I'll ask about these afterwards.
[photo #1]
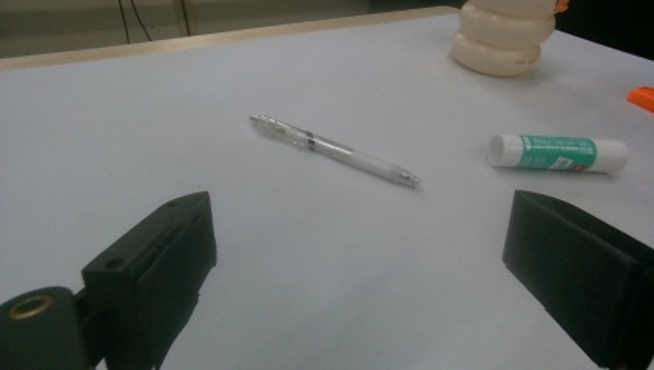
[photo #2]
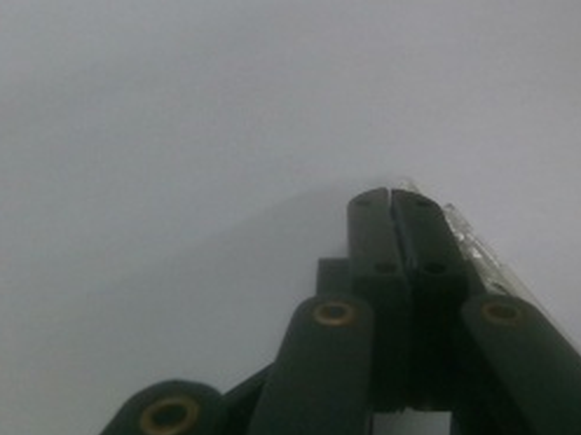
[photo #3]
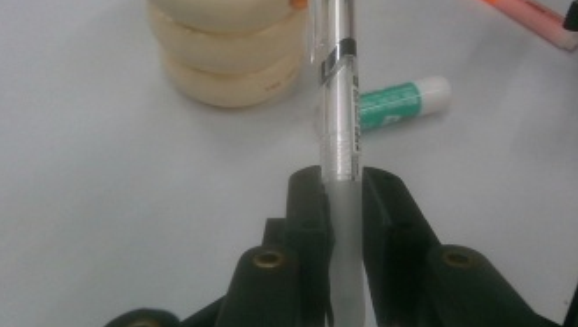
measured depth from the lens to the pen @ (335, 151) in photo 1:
0.25 m.
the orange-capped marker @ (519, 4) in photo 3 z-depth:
0.34 m.
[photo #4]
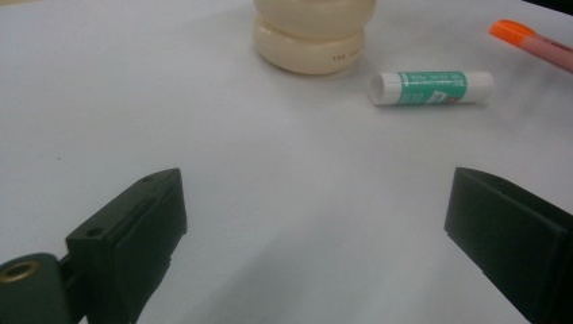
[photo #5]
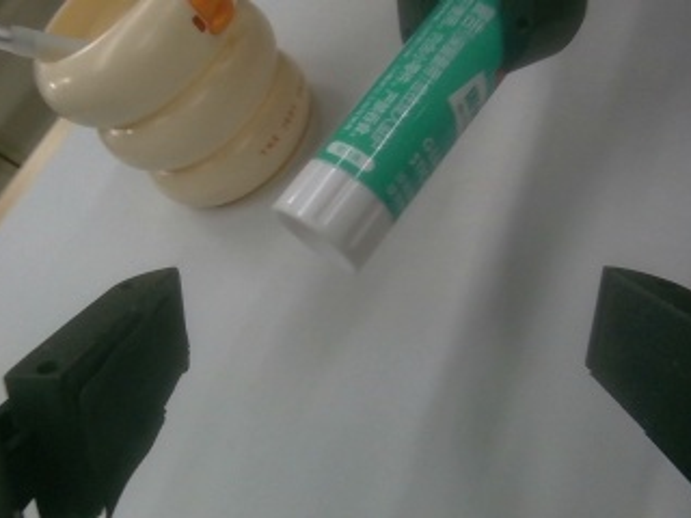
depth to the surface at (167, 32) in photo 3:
0.23 m.
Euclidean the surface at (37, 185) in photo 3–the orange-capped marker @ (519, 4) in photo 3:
0.41 m.
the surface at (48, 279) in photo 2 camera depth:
0.11 m.
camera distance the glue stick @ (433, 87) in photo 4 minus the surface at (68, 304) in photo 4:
0.17 m.
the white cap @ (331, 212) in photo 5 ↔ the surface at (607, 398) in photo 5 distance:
0.10 m.
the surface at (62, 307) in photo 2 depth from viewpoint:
0.11 m.
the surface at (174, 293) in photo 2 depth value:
0.11 m.
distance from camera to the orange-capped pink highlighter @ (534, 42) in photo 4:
0.32 m.
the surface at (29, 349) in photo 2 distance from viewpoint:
0.10 m.
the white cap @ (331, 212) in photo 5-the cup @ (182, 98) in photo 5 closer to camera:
The white cap.
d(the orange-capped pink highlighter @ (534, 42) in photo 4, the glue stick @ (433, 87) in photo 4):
0.20 m.
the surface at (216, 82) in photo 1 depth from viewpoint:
0.33 m.
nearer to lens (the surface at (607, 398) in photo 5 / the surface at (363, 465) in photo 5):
The surface at (607, 398) in photo 5.
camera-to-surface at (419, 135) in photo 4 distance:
0.22 m.
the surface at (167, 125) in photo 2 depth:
0.12 m.
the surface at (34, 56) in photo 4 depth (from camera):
0.24 m.
